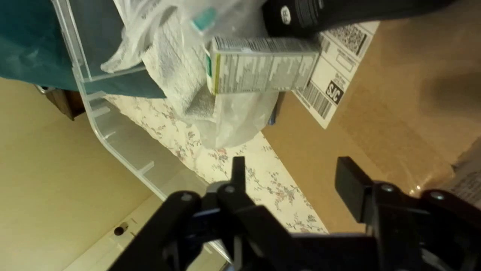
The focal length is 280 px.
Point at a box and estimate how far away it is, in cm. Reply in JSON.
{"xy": [259, 64], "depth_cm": 25.6}
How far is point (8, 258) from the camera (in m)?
1.55
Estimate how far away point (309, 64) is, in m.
0.28
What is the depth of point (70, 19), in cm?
29.9
